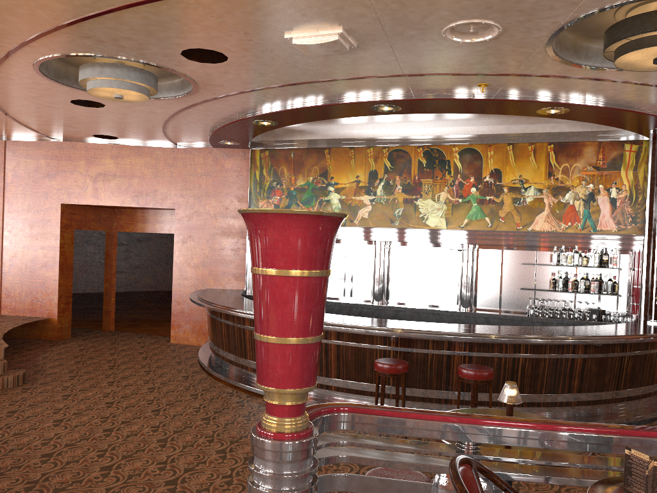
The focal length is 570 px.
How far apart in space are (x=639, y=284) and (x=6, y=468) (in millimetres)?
7866

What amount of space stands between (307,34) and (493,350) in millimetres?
3724

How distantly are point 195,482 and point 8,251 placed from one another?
25.4 ft

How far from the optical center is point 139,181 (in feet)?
33.8

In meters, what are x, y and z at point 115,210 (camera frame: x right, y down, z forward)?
(-4.28, -0.87, 11.42)

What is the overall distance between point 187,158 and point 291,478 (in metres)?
9.06

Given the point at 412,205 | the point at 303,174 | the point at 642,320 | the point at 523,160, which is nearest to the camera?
the point at 642,320

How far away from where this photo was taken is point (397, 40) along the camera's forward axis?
465 cm

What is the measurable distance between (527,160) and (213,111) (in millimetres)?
4638

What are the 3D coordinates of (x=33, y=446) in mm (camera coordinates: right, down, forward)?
(-2644, 1722, 5103)

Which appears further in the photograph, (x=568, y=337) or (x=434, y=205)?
(x=434, y=205)

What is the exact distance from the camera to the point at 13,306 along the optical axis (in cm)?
1030

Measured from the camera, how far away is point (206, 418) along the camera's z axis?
6.08 meters

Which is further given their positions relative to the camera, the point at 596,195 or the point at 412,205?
the point at 412,205

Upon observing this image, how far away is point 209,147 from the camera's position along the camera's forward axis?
1012 centimetres

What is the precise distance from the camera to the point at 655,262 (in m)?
7.79

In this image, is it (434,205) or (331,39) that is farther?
(434,205)

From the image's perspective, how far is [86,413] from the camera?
6095 mm

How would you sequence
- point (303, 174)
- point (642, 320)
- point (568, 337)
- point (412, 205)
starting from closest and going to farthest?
point (568, 337) < point (642, 320) < point (412, 205) < point (303, 174)

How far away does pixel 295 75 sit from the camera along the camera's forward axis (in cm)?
574

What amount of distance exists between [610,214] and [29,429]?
774 cm

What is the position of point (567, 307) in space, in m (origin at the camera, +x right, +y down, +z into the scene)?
(3.43, 0.76, 8.16)

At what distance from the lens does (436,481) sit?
2219mm
